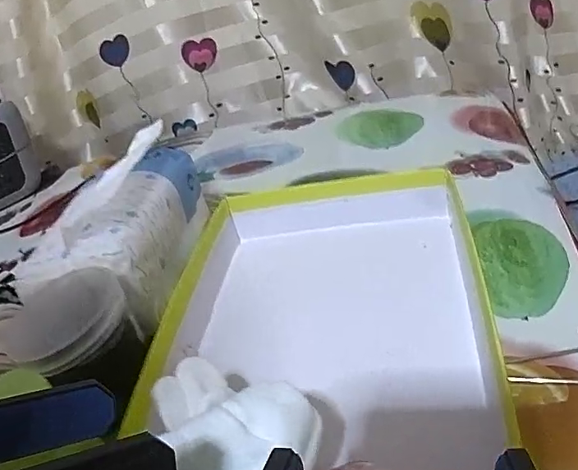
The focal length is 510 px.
(1) Given point (x=41, y=52) and point (x=447, y=426), return the one farther from the camera.
Solution: Point (x=41, y=52)
(2) Tell me the distance from the viewpoint to point (x=175, y=348). I need it in inches.
Solution: Approximately 9.7 inches
(3) Range to point (x=269, y=283) in inches?
Solution: Approximately 11.9 inches
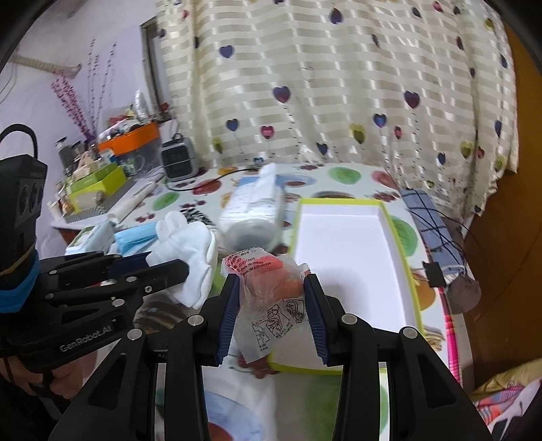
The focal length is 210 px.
(4) Given point (x=130, y=238) and point (x=210, y=196), return the one farther from the camera.
Solution: Point (x=210, y=196)
(5) Tell me the distance from the viewpoint to point (x=131, y=300). I need it in inches.
Solution: Approximately 3.6 inches
(6) Range to point (x=222, y=346) in inches?
Solution: Approximately 2.7 inches
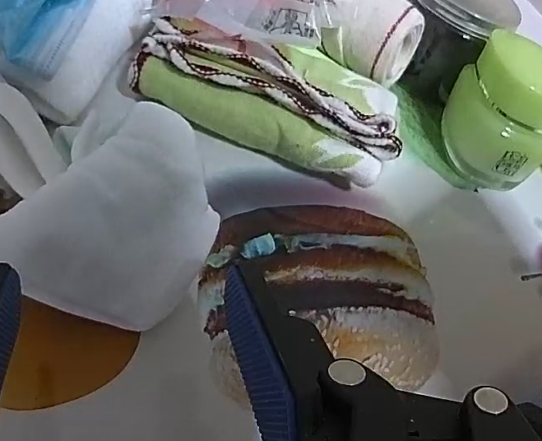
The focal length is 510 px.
(7) Given point (x=236, y=420) and point (x=198, y=63), return the one farther from the camera.
Solution: Point (x=198, y=63)
(8) Tell me the distance from the viewpoint to point (x=349, y=110). I need it in inches.
Solution: Approximately 7.5 inches
(9) Range to point (x=38, y=371) in inches?
Solution: Approximately 5.5 inches
